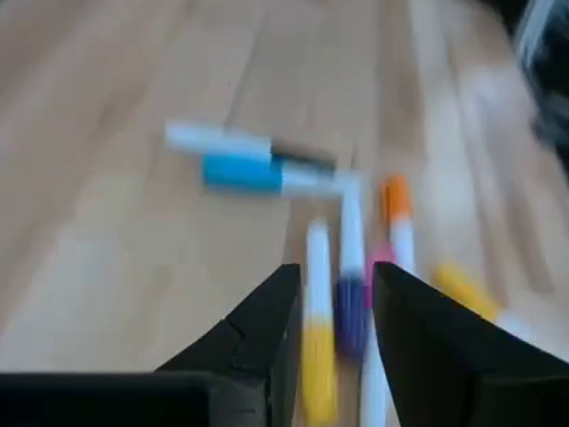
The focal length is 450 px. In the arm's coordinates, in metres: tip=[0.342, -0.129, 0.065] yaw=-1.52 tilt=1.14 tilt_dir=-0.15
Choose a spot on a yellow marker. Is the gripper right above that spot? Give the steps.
Yellow marker: pixel (319, 362)
Spot straight below the gripper: (247, 392)
Error right in the image ≈ 0.025 m
Error up in the image ≈ 0.011 m
Image right, in the arm's axes = (cos(yaw), sin(yaw)) = (cos(-1.52), sin(-1.52)) = (0.051, -0.999)
Image up, in the arm's axes = (-sin(yaw), cos(yaw)) = (0.999, 0.051)
Move = error right × image right + error up × image up = 0.025 × (0.051, -0.999) + 0.011 × (0.999, 0.051) = (0.012, -0.024) m
Target = tip + move = (0.342, -0.129) + (0.012, -0.024) = (0.354, -0.153) m
Length of the move = √(0.012² + (-0.024)²) = 0.027 m
Lined up (within 0.02 m)? 0.027 ≥ 0.02, so no
